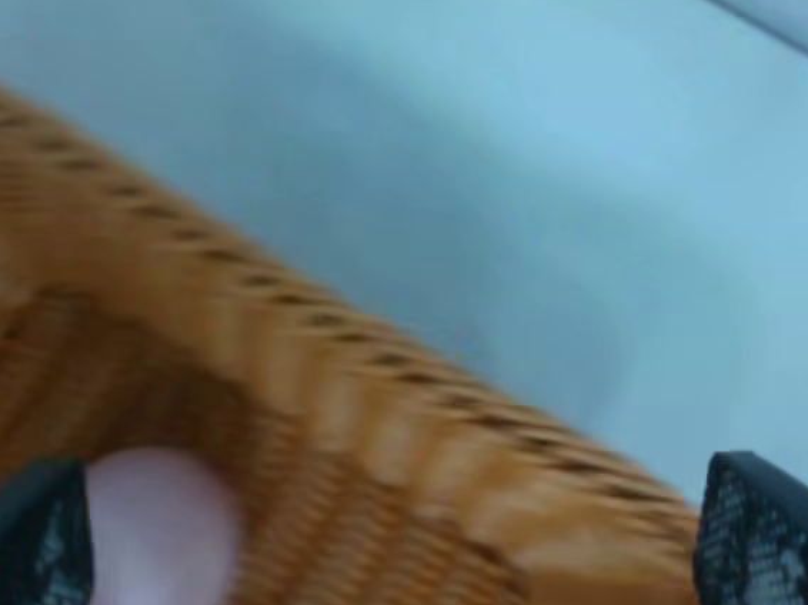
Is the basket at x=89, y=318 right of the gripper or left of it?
left
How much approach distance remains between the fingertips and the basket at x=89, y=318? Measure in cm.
19.2cm
